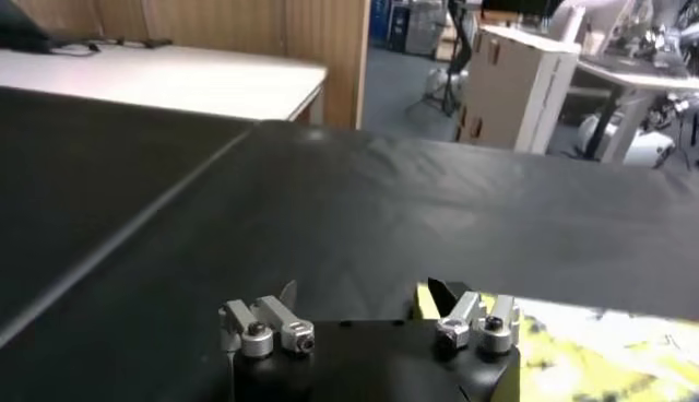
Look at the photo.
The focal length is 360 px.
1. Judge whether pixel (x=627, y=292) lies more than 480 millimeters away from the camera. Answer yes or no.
no
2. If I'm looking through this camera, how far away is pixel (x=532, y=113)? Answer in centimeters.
Roughly 115.7 centimeters.
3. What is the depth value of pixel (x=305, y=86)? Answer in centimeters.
Estimated at 91.0 centimeters.
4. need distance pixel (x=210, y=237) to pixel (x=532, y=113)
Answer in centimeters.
My estimate is 113.3 centimeters.
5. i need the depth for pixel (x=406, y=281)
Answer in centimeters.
About 32.4 centimeters.
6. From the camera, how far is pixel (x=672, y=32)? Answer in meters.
Depth: 2.147 meters.
